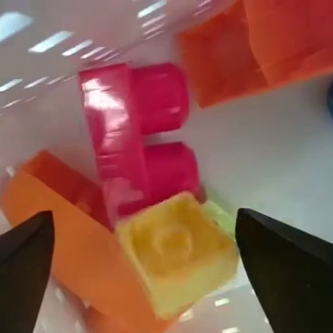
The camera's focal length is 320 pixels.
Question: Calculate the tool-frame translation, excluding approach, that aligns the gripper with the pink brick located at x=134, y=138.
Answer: left by 0.6cm and up by 2.8cm

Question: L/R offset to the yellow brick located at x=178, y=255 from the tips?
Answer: right by 0.8cm

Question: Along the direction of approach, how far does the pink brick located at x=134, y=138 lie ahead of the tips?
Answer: about 1.5cm

